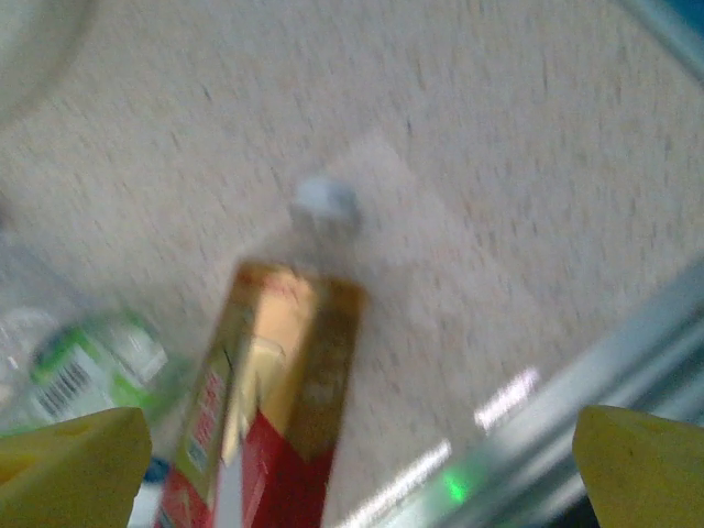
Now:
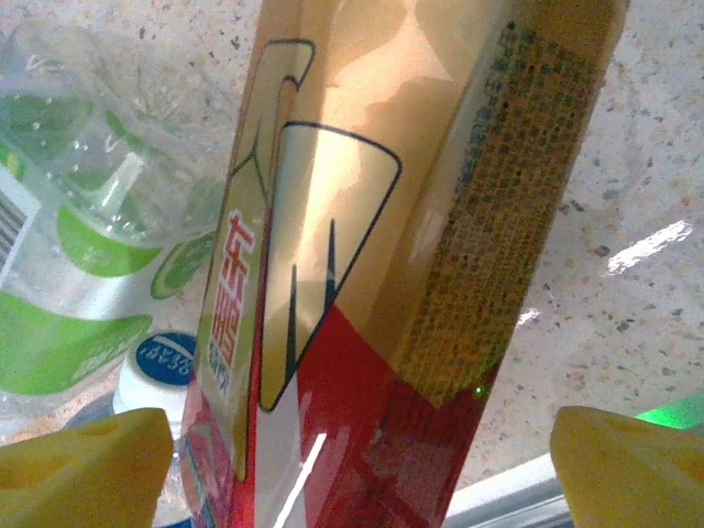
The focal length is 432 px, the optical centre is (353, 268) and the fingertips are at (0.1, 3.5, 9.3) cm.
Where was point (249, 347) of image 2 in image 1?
[218, 439]
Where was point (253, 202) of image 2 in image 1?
[222, 366]
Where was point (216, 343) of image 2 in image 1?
[196, 441]
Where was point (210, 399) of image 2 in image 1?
[187, 474]
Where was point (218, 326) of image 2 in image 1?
[199, 430]
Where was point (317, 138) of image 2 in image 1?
[254, 339]
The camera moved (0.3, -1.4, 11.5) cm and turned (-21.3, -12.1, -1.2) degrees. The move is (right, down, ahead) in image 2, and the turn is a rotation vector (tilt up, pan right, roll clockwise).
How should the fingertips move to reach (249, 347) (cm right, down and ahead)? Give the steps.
Match in image 1: (218, 439)
Lens distortion: small
With the camera's turn undone = (218, 439) rotated by (21.3, 12.1, 1.2) degrees = (318, 265)
Shift in y = 265 − 347 = -82 px
Pixels from centre = 265 − 268 = -3 px
Depth = (focal length × move down − pixels from centre × move ahead) ÷ shift = (432 × (-1.4) − (-3) × 11.5) ÷ (-82) = (-604.8 − (-34.5)) ÷ (-82) = -570.3 ÷ (-82) = 7.0 cm
Right of the camera = (x − centre x) × depth ÷ focal length = (249 − 353) × 7.0 ÷ 432 = -1.7 cm
Down from the camera = (y − centre y) × depth ÷ focal length = (347 − 268) × 7.0 ÷ 432 = 1.3 cm
From the fingertips = (right, down, depth) − fingertips = (-1.7, 1.3, 7.0) − (0.1, 3.5, 9.3) = (-1.8, -2.2, -2.3) cm
Would the fingertips close on that exact spot? no
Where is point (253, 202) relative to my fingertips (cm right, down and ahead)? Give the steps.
Match in image 1: (222, 366)
Lens distortion: small
With the camera's turn undone = (222, 366) rotated by (21.3, 12.1, 1.2) degrees = (319, 200)
Shift in x = 319 − 253 = 66 px
Pixels from centre = 319 − 353 = -34 px
Depth = (focal length × move right − pixels from centre × move ahead) ÷ shift = (432 × 0.3 − (-34) × 11.5) ÷ 66 = (129.6 − (-391)) ÷ 66 = 520.6 ÷ 66 = 7.9 cm
Right of the camera = (x − centre x) × depth ÷ focal length = (253 − 353) × 7.9 ÷ 432 = -1.8 cm
Down from the camera = (y − centre y) × depth ÷ focal length = (202 − 268) × 7.9 ÷ 432 = -1.2 cm
From the fingertips = (right, down, depth) − fingertips = (-1.8, -1.2, 7.9) − (0.1, 3.5, 9.3) = (-1.9, -4.7, -1.4) cm
Would the fingertips close on that exact spot? no
